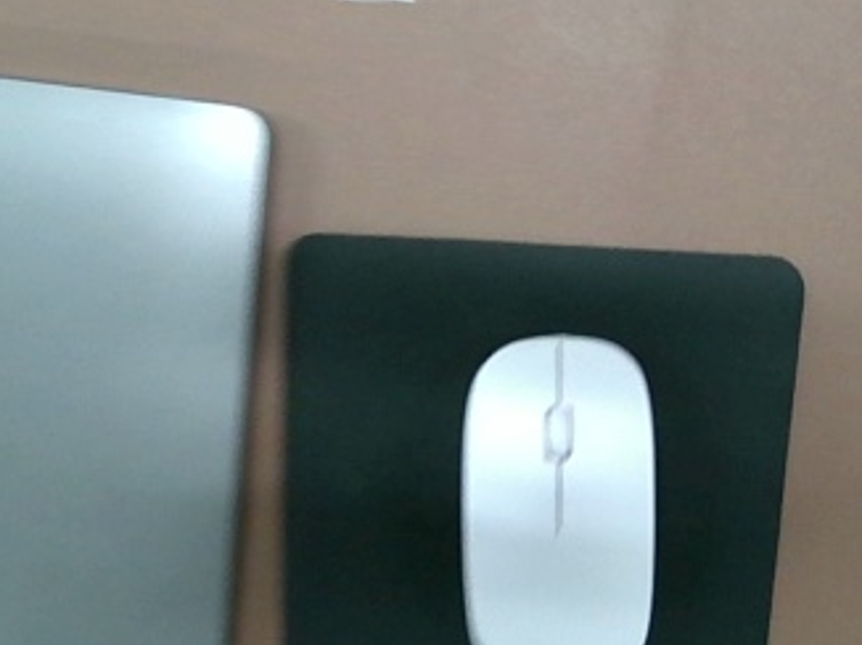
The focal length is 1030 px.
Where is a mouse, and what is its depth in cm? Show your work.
Location: (556, 432)
Edge pixels: (461, 508), (654, 508)
Span in the image = 654 − 461 = 193 px
Real span ≈ 6.0 cm
Distance = focal length × real span / span in the image = 1030 × 6.0 / 193 = 32.0 cm
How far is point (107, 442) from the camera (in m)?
0.33
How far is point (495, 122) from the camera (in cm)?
31.5
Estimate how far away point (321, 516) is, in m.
0.34
